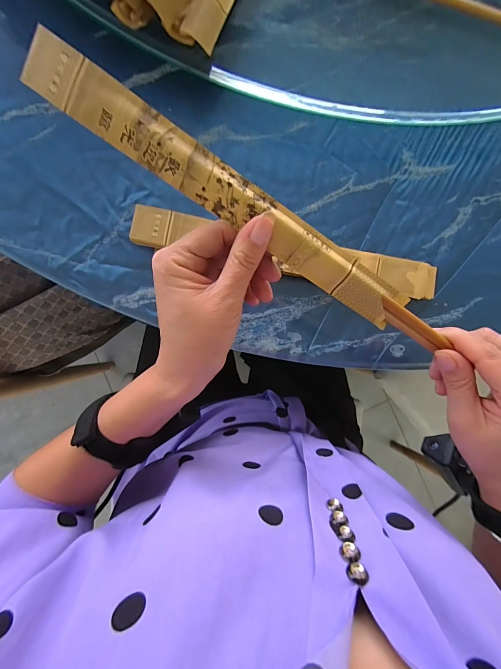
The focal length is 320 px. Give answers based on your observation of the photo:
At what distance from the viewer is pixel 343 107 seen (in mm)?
277

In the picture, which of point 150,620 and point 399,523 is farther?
point 399,523

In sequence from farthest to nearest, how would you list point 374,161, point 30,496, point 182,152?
1. point 374,161
2. point 30,496
3. point 182,152

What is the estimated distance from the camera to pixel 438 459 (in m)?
0.310

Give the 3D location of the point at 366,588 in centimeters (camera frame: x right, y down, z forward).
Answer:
(6.3, 13.8, 17.6)

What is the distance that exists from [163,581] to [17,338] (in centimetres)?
45.7

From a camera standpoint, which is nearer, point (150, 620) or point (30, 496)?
point (150, 620)

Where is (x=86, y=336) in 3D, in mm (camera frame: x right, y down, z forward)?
(-299, 4, 591)

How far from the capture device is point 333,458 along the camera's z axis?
0.960 ft

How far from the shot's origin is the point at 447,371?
0.730 feet

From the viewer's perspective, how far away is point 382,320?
220mm

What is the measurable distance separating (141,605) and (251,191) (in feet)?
0.754

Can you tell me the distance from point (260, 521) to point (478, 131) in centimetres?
41.2

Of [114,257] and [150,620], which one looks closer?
[150,620]

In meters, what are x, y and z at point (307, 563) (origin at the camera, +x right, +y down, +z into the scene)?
(0.033, 0.133, 0.188)

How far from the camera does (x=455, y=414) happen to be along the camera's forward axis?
230mm

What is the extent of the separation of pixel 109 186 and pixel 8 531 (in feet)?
0.937

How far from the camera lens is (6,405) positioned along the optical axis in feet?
3.049

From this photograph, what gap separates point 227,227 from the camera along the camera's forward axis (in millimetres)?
202

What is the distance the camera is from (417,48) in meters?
0.290

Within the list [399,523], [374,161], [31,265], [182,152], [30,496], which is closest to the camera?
[182,152]

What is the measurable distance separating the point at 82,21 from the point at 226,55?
0.143 metres

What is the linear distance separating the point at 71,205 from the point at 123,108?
13.7 centimetres
